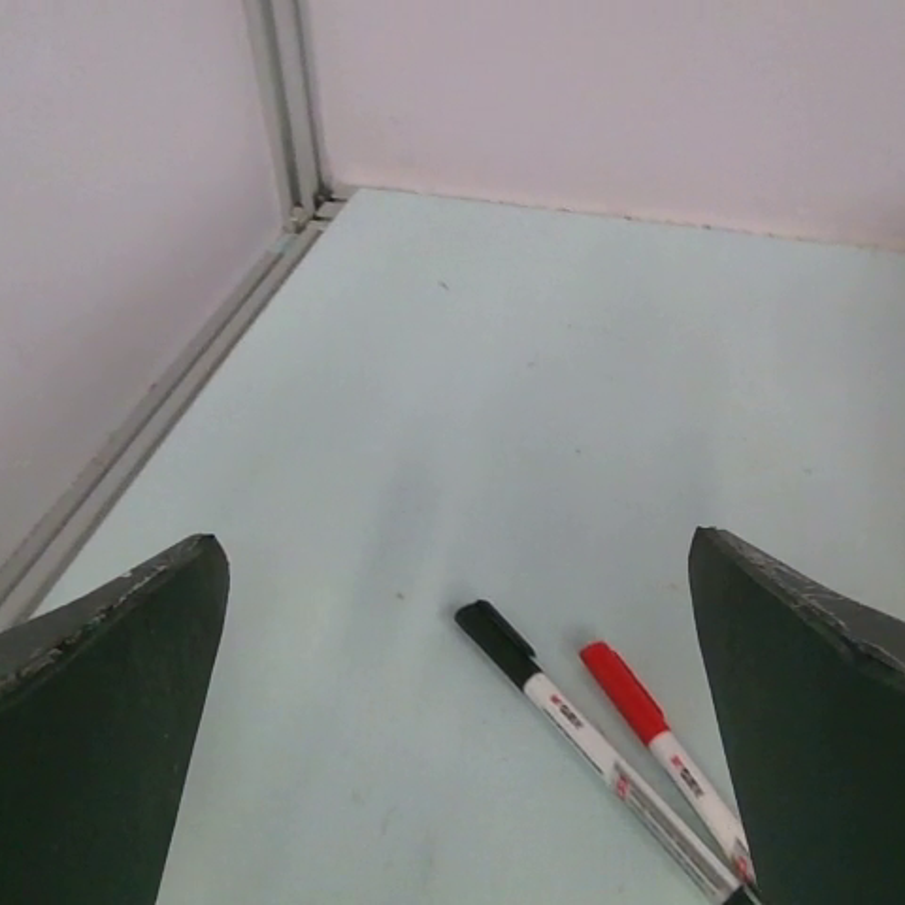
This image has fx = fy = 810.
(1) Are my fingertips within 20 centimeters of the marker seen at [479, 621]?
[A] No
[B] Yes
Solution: [B] Yes
